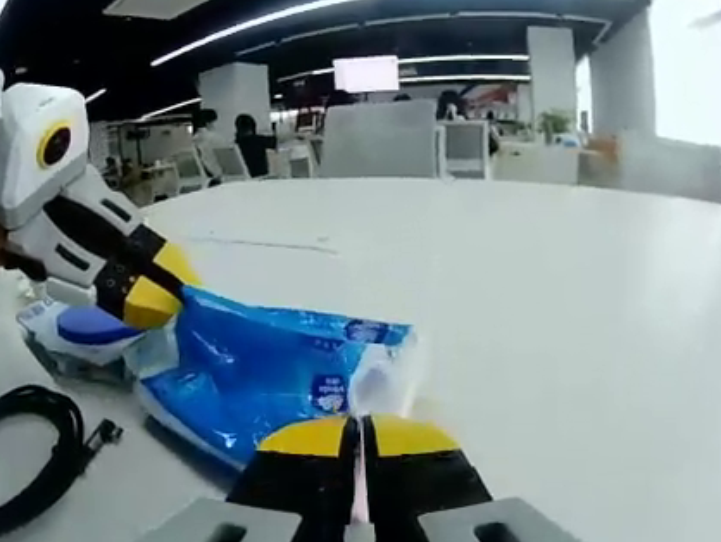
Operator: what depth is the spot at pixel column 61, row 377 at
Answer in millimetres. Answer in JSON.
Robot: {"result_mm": 200}
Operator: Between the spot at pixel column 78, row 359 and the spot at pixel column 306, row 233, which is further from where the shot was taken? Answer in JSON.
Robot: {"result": "spot at pixel column 306, row 233"}
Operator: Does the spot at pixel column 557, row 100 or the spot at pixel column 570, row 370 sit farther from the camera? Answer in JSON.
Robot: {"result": "spot at pixel column 557, row 100"}
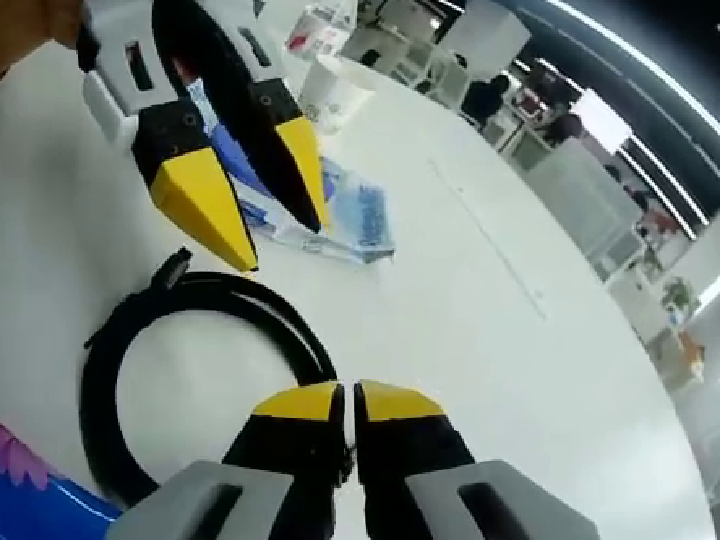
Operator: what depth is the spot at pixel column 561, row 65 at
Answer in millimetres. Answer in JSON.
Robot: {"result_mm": 3678}
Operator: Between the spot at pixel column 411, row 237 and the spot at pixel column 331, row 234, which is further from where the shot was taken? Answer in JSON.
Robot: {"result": "spot at pixel column 411, row 237"}
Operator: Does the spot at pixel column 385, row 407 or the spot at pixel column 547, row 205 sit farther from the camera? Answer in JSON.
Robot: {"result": "spot at pixel column 547, row 205"}
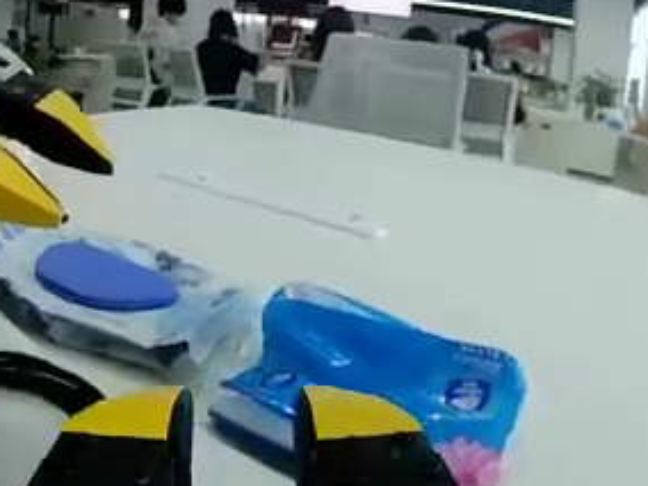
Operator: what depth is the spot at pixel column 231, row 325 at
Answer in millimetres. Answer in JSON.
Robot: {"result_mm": 281}
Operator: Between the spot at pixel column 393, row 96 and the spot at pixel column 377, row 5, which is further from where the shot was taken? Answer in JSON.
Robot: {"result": "spot at pixel column 377, row 5"}
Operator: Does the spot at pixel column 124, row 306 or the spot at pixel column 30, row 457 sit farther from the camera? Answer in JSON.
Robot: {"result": "spot at pixel column 124, row 306"}
